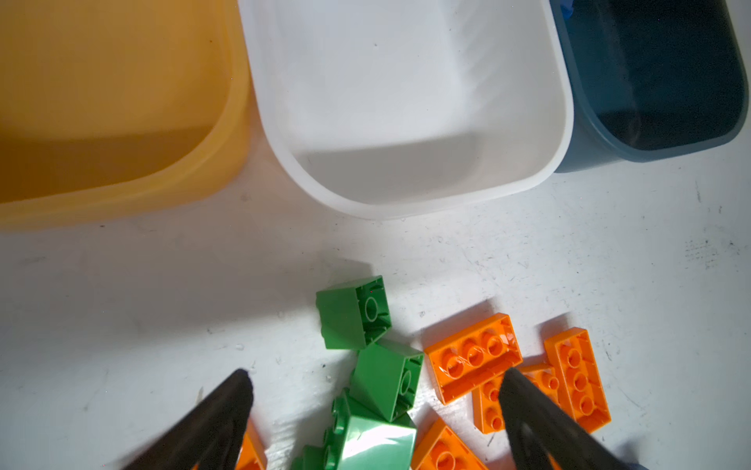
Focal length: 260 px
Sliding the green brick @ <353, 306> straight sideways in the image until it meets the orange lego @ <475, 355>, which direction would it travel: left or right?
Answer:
right
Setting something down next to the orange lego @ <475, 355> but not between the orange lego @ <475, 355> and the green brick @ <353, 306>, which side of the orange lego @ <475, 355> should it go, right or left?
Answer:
right
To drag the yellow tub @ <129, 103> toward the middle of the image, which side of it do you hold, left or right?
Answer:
right
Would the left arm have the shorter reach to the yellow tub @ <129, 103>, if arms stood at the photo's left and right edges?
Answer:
yes
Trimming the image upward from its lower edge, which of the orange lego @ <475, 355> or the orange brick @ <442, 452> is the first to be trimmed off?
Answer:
the orange brick
